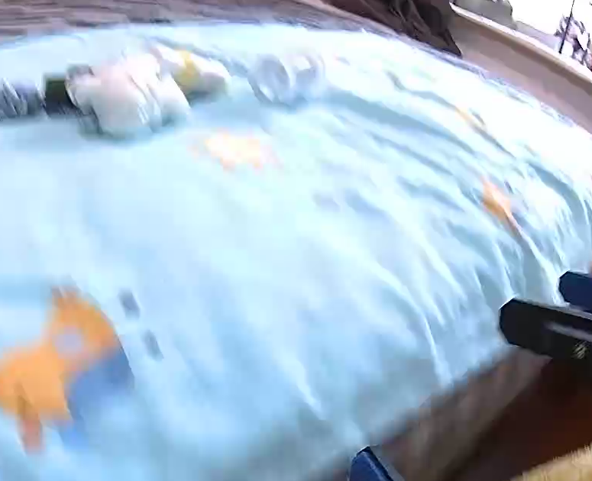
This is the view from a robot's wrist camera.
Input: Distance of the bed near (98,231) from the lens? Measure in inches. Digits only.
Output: 7.6
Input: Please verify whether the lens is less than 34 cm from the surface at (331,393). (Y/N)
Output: Y
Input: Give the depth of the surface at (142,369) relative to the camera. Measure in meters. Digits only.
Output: 0.144
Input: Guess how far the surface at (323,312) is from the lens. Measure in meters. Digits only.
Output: 0.187
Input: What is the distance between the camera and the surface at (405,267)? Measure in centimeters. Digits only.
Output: 22.6
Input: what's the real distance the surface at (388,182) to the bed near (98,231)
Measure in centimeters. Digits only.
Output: 17.8
